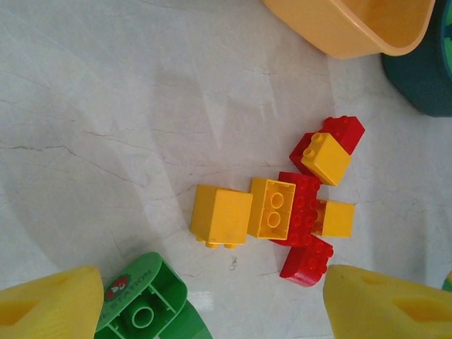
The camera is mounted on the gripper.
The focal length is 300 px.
Query: Are my finger tips less than 14 cm off from the red lego at pixel x=304, y=266? Write 1 for yes and 0 for no.
Result: 0
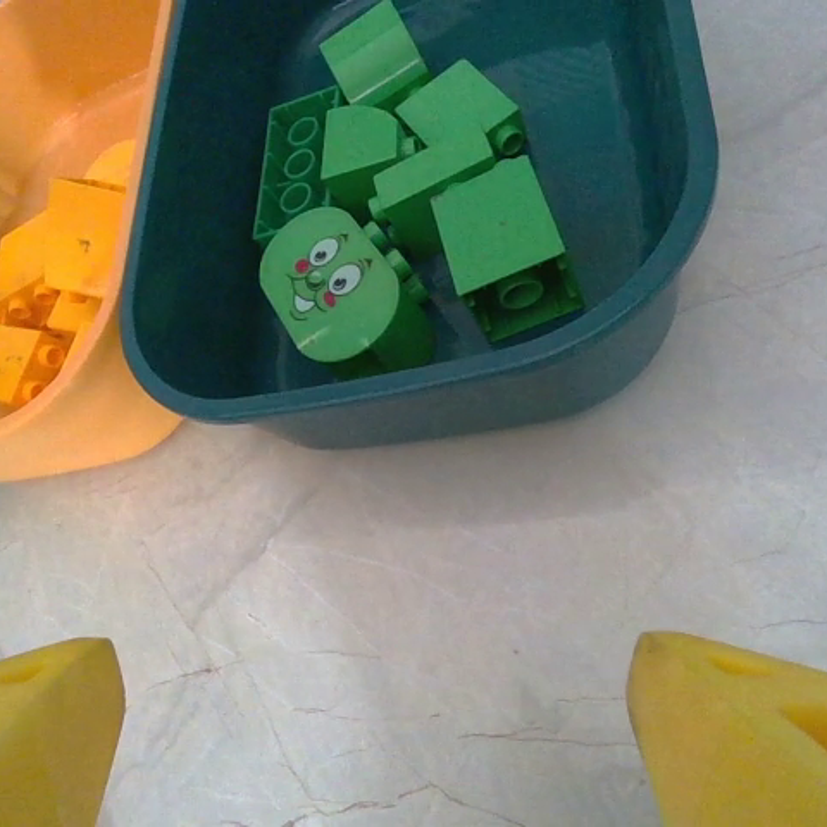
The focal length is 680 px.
Query: Are my finger tips less than 80 cm off from the orange container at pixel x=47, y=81? Write 1 for yes and 0 for no.
Result: 1
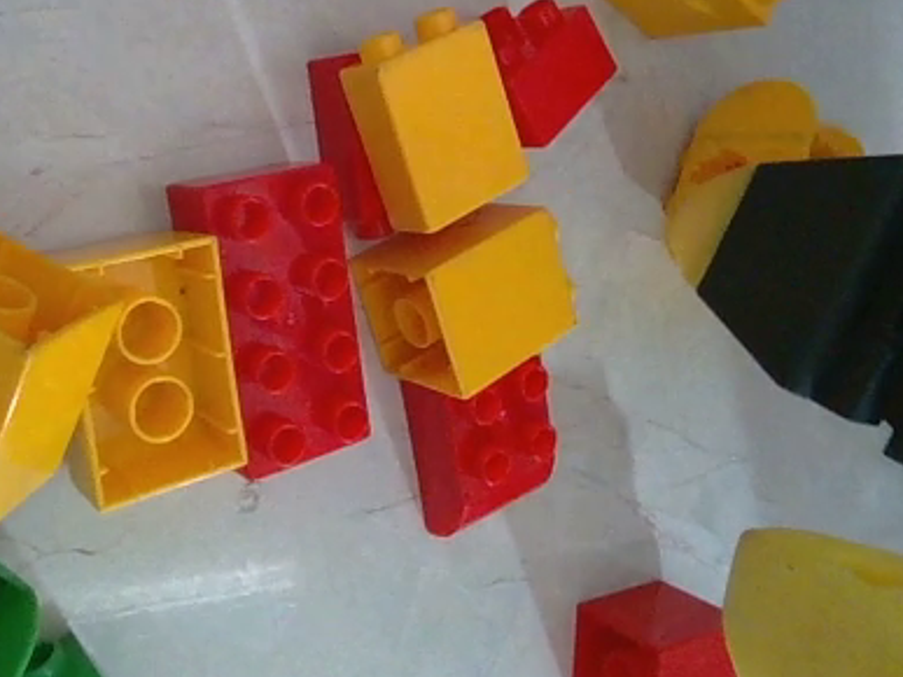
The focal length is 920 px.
Query: Are my finger tips less than 30 cm off from the glossy red sloped brick at pixel x=486, y=447? Write 1 for yes and 0 for no.
Result: 1
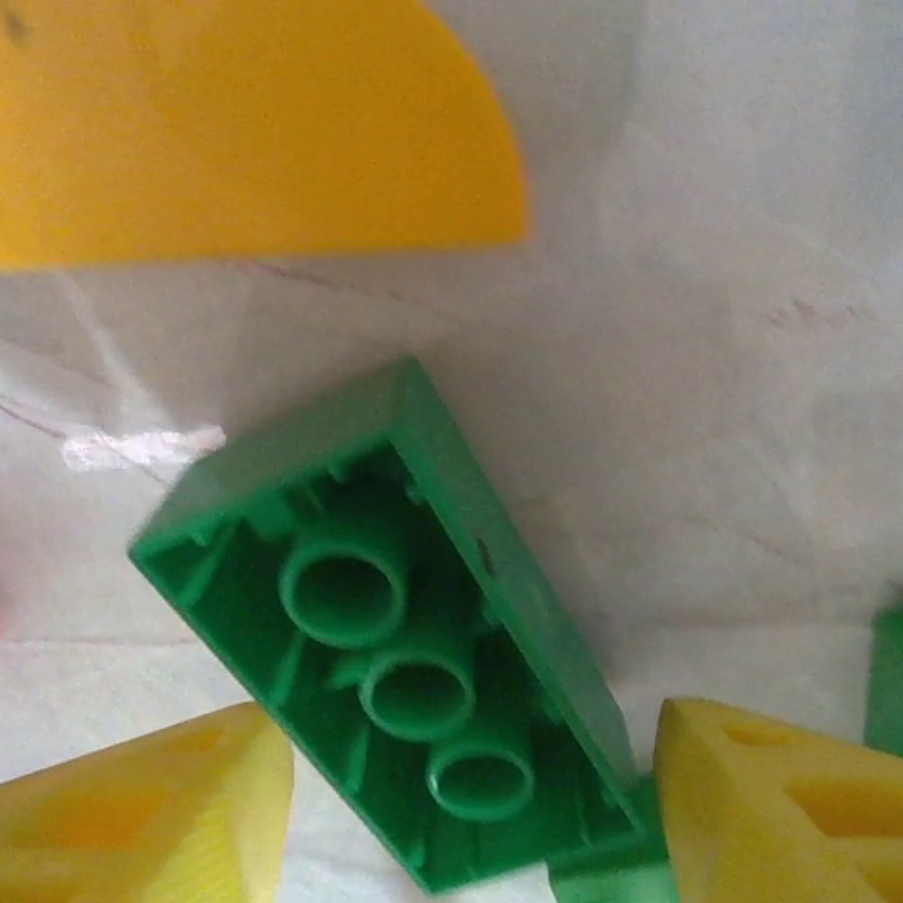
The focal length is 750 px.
Query: Are my finger tips less than 1 cm off from the green brick at pixel x=340, y=551? Write 1 for yes and 0 for no.
Result: 0
